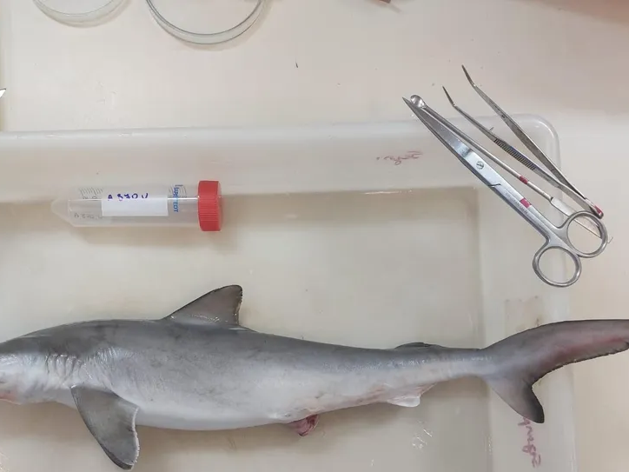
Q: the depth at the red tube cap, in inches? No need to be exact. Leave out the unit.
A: 24
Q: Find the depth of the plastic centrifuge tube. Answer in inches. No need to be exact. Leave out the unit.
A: 24
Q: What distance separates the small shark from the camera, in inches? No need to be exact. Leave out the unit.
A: 23
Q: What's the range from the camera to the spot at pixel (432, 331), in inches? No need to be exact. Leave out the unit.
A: 26
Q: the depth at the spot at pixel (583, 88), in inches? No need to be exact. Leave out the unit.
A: 26
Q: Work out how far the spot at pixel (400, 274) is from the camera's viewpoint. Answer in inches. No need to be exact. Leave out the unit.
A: 26
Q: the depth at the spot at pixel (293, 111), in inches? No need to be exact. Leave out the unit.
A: 25
